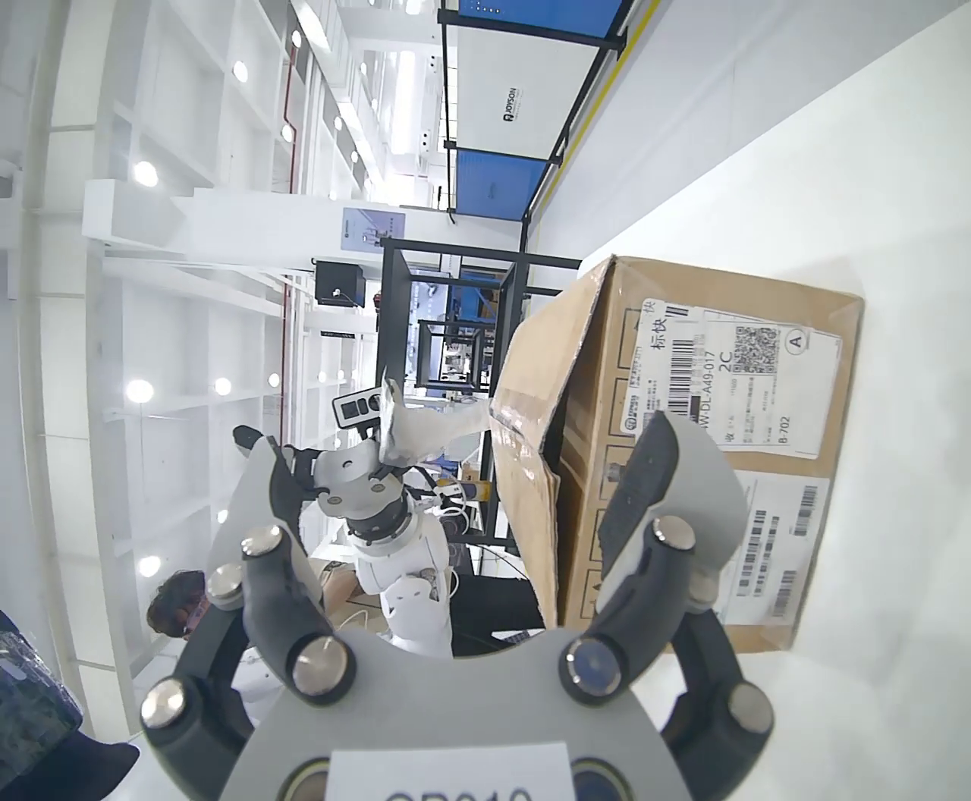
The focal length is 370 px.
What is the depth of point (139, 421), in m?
3.518
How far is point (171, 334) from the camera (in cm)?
379.5
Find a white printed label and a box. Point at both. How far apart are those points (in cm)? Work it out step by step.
White printed label: at (534, 771), depth ≈ 4.5 cm
Box: at (753, 357), depth ≈ 20.2 cm
Difference in the image plane ≈ 17.0 cm
Depth difference = 20.2 - 4.5 = 15.7 cm
Distance = √(difference in the image plane² + depth difference²) = √(17.0² + 15.7²) = 23.1 cm
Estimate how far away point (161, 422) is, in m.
3.770
